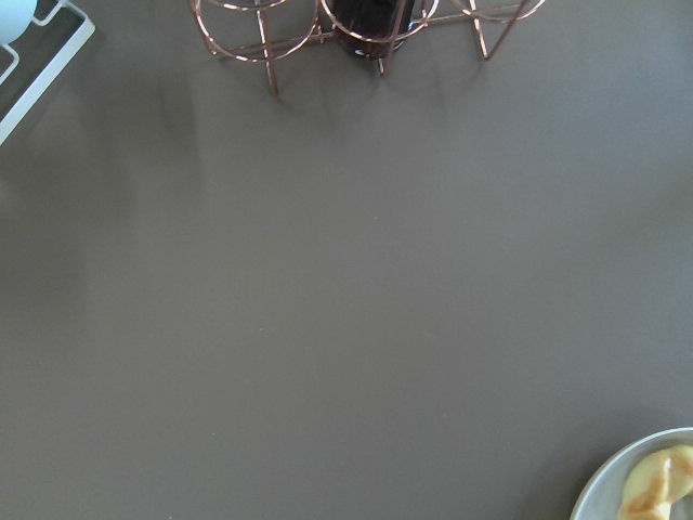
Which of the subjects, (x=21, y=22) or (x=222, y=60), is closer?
(x=21, y=22)

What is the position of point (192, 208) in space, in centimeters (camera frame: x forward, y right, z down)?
(39.3, -12.1, -4.2)

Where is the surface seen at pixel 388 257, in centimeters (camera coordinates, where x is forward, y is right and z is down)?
(39.7, 3.2, -0.4)

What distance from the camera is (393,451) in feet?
1.247

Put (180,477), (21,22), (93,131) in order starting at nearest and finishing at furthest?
1. (21,22)
2. (180,477)
3. (93,131)

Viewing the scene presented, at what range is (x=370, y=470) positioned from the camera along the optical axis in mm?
378

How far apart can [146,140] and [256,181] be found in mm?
92

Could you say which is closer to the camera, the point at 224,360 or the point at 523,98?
the point at 224,360

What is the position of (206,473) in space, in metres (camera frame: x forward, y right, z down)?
(0.371, -0.104, 0.155)

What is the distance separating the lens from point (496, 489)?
38.1 centimetres

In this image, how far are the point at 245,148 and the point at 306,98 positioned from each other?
0.214 ft

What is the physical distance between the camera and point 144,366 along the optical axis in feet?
1.237

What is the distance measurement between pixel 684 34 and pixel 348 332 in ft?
1.274

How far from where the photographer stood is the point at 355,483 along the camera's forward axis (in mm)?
376

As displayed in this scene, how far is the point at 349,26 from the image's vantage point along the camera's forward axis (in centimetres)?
36.2

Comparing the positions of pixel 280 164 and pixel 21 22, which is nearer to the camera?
pixel 21 22

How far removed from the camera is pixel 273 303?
0.388 meters

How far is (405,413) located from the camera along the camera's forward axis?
15.11 inches

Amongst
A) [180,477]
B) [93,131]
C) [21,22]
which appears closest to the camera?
[21,22]

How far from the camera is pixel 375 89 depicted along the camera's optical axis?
41.2 cm

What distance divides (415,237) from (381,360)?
3.92 inches

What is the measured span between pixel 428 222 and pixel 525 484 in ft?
0.703

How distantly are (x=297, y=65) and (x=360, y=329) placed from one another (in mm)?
220
